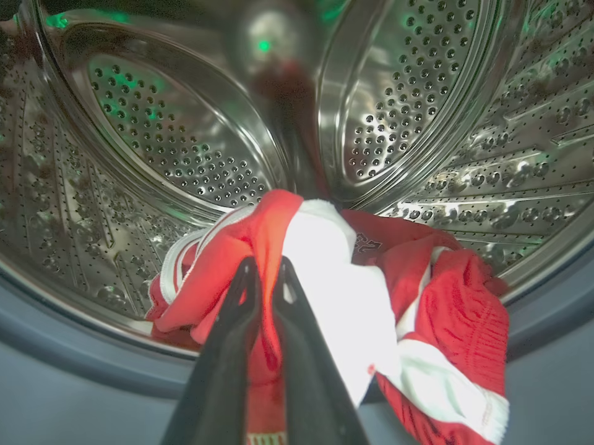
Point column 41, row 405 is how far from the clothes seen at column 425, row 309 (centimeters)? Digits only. 18
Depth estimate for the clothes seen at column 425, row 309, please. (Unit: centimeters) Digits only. 15
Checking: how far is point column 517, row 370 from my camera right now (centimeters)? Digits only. 15
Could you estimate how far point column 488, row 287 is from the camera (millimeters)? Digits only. 174
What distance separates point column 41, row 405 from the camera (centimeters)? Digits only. 12
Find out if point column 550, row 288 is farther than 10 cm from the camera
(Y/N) Y
